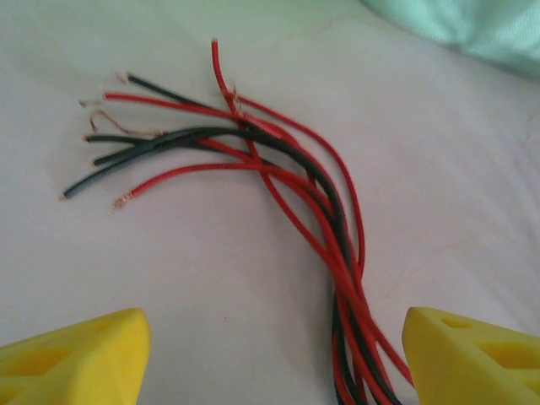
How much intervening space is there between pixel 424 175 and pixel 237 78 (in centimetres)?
12.1

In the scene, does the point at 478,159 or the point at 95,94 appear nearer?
the point at 95,94

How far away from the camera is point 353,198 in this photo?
17.2cm

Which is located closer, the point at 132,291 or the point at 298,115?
the point at 132,291

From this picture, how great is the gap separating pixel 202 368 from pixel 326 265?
2.62 inches

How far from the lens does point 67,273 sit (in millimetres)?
125

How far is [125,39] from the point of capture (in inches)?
6.73

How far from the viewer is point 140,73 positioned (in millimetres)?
166

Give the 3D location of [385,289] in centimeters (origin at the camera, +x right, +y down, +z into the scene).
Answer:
(5.5, 4.2, 15.9)

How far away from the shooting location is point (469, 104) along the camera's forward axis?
0.754 ft

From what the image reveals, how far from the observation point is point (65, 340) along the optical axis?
73 millimetres

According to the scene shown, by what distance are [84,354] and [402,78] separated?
0.228 meters

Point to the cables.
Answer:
(337, 254)

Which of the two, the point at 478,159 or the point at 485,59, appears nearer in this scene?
the point at 478,159

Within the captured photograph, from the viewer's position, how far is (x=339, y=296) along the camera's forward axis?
14.6cm

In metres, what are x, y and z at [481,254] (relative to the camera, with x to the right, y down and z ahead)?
(0.118, 0.029, 0.184)

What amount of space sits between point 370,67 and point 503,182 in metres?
0.113

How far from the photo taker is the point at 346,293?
143 millimetres
